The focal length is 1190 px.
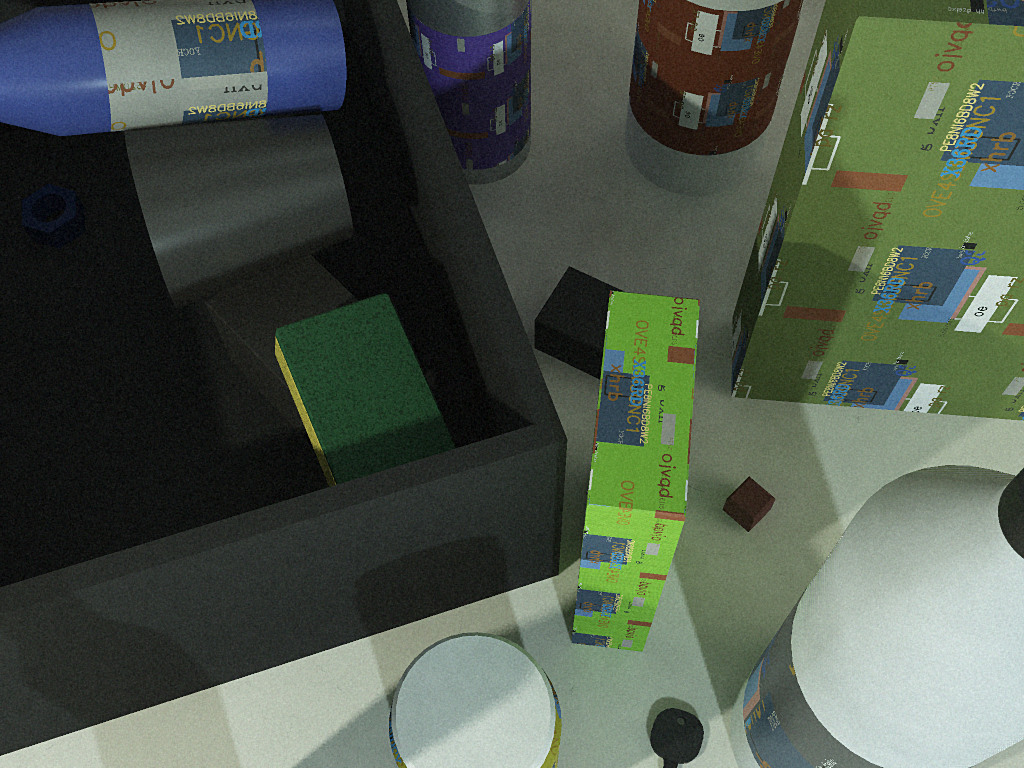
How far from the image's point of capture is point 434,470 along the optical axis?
0.469 metres

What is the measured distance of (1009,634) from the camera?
1.103 feet

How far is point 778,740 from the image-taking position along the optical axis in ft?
1.624

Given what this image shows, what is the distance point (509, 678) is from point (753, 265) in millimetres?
264

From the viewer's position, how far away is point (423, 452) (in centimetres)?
56.5

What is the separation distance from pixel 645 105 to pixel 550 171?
0.268 feet

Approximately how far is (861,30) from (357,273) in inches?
14.49

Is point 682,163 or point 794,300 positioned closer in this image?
point 794,300

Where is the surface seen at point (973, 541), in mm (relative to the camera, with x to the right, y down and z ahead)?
(130, 44, 335)

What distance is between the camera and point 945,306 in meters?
0.568

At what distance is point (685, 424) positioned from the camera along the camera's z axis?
1.490ft

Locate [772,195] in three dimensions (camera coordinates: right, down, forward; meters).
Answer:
(0.126, -0.092, 0.577)

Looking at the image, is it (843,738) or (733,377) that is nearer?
(843,738)

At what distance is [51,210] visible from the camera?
2.402 ft

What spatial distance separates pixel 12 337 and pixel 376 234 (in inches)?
8.68

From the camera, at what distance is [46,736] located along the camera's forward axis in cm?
58.3

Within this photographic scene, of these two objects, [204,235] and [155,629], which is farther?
[204,235]
